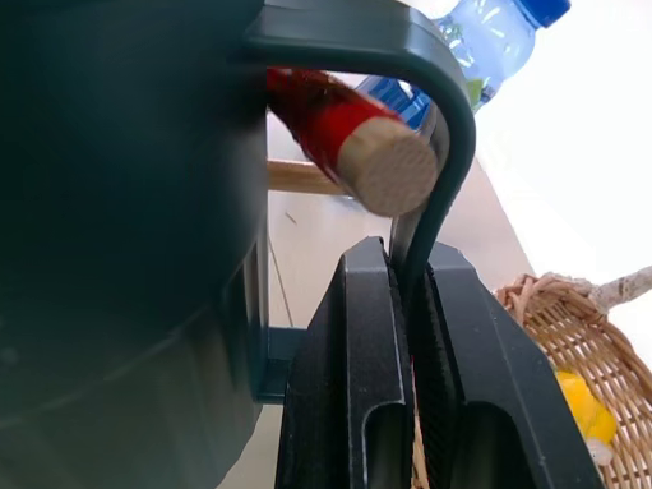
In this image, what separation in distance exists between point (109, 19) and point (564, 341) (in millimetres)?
337

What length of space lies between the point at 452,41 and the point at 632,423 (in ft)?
0.844

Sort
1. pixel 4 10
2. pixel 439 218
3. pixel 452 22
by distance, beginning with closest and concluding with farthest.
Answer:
pixel 4 10
pixel 439 218
pixel 452 22

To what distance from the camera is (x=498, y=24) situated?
0.988 feet

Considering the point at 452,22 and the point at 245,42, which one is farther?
the point at 452,22

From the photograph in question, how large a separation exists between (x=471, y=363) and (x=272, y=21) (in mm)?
48

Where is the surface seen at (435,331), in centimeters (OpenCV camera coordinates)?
(1.5, 1.2, 6.7)

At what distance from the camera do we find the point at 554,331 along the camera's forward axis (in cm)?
32.6

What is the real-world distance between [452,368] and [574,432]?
1.5cm

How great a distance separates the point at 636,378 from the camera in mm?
287

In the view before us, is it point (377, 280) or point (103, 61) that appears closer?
point (103, 61)

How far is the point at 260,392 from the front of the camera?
0.111 metres

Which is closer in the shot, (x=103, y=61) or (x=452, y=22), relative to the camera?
(x=103, y=61)

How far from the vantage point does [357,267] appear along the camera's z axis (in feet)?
0.262

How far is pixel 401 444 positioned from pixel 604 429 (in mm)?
282

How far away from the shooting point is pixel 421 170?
61mm

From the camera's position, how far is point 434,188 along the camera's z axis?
0.065m

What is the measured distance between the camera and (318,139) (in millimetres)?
64

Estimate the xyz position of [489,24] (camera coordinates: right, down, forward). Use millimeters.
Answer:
(101, -136, 303)

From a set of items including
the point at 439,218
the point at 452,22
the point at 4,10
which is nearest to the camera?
the point at 4,10

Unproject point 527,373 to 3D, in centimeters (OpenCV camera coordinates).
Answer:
(2.5, 1.6, 6.2)

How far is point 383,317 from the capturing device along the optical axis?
0.069 metres

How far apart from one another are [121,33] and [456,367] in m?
0.052
